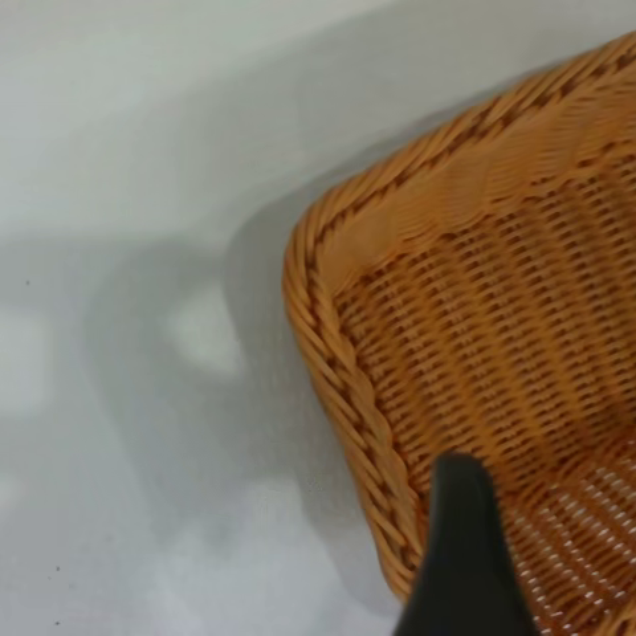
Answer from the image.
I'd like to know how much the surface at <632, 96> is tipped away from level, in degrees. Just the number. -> 69
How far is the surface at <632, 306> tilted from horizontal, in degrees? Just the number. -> 1
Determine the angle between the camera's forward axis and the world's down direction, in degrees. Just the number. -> 13
